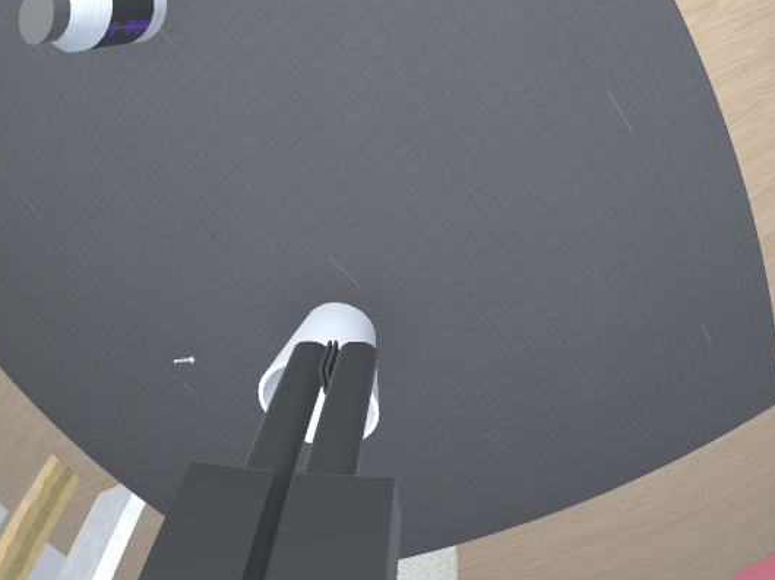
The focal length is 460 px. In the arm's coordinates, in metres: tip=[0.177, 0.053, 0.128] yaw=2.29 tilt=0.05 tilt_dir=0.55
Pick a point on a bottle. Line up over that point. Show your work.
Bottle: pixel (92, 10)
Going straight down, the gripper lands at: (386, 197)
Error right in the image ≈ -0.141 m
Error up in the image ≈ 0.139 m
Image right, in the arm's axes = (cos(yaw), sin(yaw)) = (cos(2.29), sin(2.29)) = (-0.659, 0.752)
Image up, in the arm's axes = (-sin(yaw), cos(yaw)) = (-0.752, -0.659)
Move = error right * image right + error up * image up = -0.141 * (-0.659, 0.752) + 0.139 * (-0.752, -0.659) = (-0.012, -0.198) m
Target = tip + move = (0.177, 0.053) + (-0.012, -0.198) = (0.165, -0.145) m
Length of the move = sqrt((-0.012)^2 + (-0.198)^2) = 0.198 m
Lined up before moving (within 0.02 m)? 0.198 >= 0.02, so no
